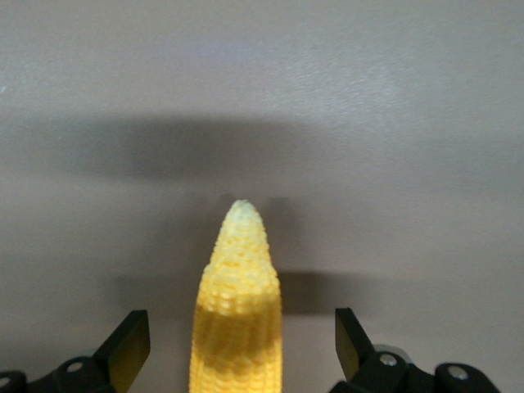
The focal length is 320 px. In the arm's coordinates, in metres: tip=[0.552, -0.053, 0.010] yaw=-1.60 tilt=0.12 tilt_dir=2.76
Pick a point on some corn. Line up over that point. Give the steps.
Corn: pixel (237, 323)
Going straight down, the gripper lands at: (243, 313)
Gap right in the image ~ 0.001 m
Gap up in the image ~ 0.014 m (measured parallel to the ground, though from here the point appears below the landing spot)
Image right, in the arm's axes = (cos(yaw), sin(yaw)) = (cos(-1.60), sin(-1.60)) = (-0.029, -1.000)
Image up, in the arm's axes = (-sin(yaw), cos(yaw)) = (1.000, -0.029)
Move = gap right * image right + gap up * image up = 0.001 * (-0.029, -1.000) + 0.014 * (1.000, -0.029) = (0.014, -0.001) m
New position = tip + move = (0.552, -0.053) + (0.014, -0.001) = (0.566, -0.054) m
Length of the move = sqrt(0.014**2 + (-0.001)**2) = 0.014 m
Lined up before moving (within 0.02 m)? 0.014 < 0.02, so yes
